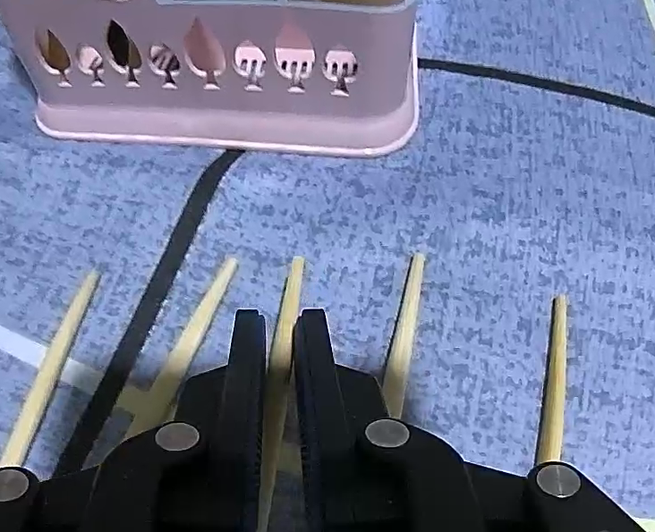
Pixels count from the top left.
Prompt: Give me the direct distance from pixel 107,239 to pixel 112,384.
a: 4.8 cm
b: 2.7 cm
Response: a

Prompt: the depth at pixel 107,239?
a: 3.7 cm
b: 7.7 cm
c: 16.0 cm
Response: c

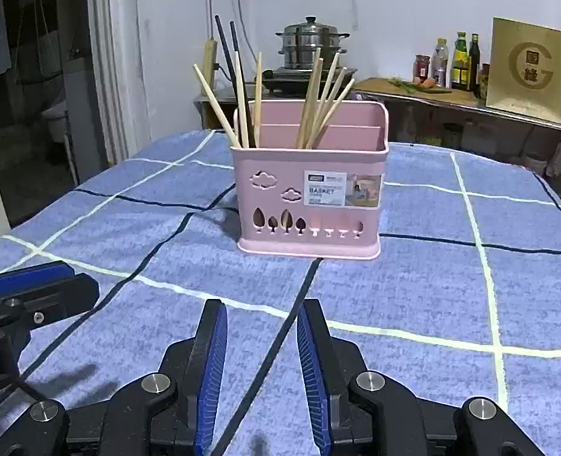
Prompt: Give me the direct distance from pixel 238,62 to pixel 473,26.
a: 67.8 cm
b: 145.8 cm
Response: b

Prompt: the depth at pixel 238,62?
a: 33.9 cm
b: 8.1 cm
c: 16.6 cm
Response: a

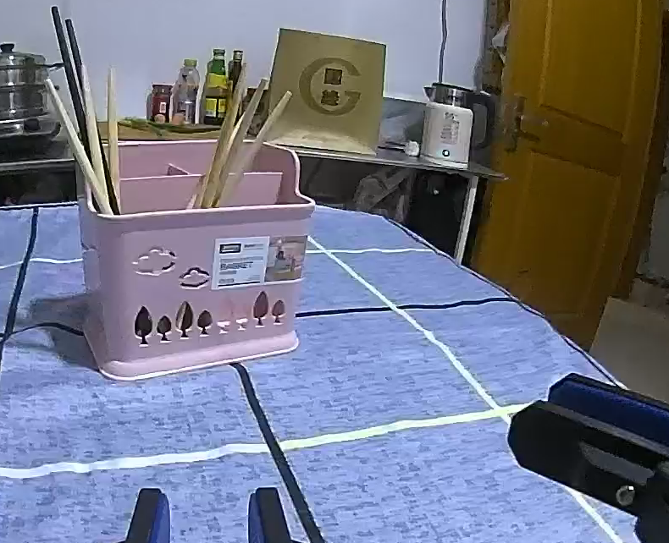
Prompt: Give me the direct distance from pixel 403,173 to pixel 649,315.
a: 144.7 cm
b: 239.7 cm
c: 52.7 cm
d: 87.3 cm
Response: b

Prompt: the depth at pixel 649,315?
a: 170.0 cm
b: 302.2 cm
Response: b

